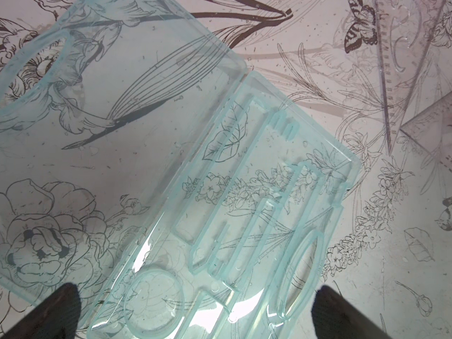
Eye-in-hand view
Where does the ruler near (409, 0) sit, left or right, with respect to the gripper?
Right.
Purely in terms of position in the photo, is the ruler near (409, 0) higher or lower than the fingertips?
Higher.
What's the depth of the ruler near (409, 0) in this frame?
Around 12.6 inches.
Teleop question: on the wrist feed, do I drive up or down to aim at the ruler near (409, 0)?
Up.
